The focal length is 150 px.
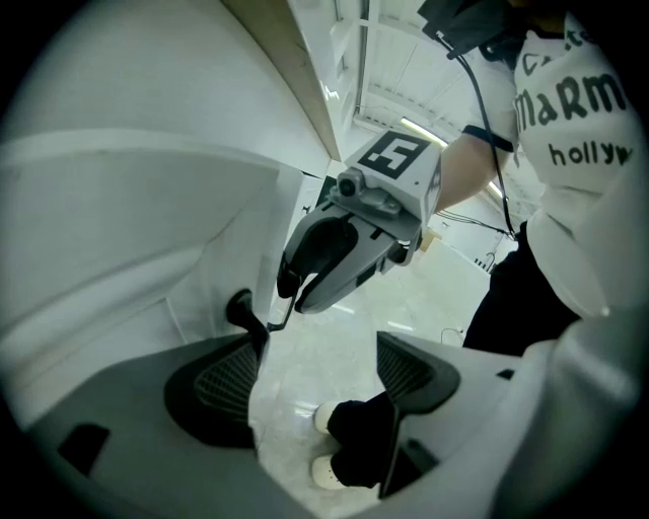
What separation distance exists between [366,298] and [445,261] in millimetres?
1616

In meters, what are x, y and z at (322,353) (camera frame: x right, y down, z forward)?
(0.003, 0.440, 0.657)

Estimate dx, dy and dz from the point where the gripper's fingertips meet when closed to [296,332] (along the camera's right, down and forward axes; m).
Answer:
(-0.135, 0.306, 0.597)

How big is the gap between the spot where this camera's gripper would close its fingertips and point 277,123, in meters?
0.231

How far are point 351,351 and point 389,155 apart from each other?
2.723 feet

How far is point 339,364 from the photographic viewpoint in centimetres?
63.1

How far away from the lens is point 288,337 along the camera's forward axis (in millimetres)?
672

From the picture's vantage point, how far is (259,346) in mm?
80

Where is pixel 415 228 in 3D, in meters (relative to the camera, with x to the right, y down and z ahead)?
(0.075, -0.026, 0.110)

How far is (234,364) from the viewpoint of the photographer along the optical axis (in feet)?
0.190

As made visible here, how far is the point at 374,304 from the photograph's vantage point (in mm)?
1126

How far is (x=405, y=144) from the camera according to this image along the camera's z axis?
105mm

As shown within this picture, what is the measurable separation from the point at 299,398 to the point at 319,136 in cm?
82.6

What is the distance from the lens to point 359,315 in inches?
37.98

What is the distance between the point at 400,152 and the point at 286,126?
0.515 ft

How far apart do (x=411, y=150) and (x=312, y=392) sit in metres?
0.732

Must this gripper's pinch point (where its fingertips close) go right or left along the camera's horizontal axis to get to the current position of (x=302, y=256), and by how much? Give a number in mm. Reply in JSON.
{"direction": "left", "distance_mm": 29}

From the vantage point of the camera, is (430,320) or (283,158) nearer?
(283,158)

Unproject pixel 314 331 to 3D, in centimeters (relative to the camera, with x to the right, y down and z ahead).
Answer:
(-3.9, 37.3, 74.9)

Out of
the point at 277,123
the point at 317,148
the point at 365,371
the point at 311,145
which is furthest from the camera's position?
the point at 365,371

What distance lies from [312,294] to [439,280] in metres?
2.360

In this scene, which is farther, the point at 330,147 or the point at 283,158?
the point at 330,147

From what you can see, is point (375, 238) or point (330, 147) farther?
point (330, 147)

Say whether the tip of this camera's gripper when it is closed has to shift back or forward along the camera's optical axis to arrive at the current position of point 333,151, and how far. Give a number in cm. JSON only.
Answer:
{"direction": "forward", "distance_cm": 32.1}

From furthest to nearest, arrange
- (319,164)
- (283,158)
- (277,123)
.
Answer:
(319,164) > (283,158) > (277,123)

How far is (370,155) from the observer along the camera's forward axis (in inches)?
4.74

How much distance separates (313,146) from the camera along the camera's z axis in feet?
0.998
